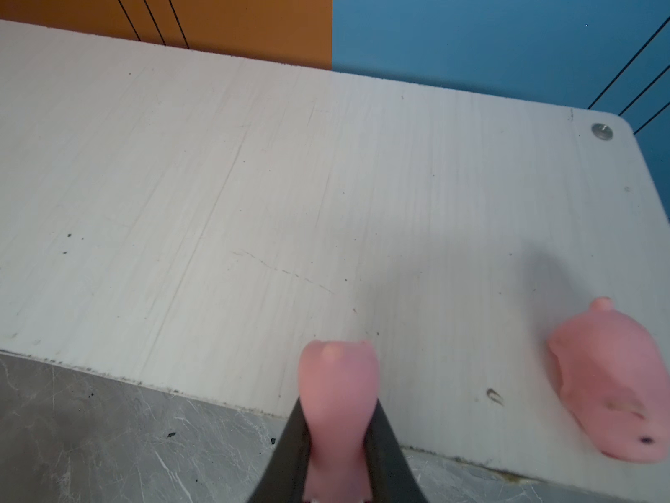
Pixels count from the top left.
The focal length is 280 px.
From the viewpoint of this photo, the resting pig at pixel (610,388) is 3.7 inches away.
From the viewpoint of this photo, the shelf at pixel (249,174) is 6.2 inches away.
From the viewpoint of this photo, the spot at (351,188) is 6.0 inches away.
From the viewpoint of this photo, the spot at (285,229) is 5.6 inches away.
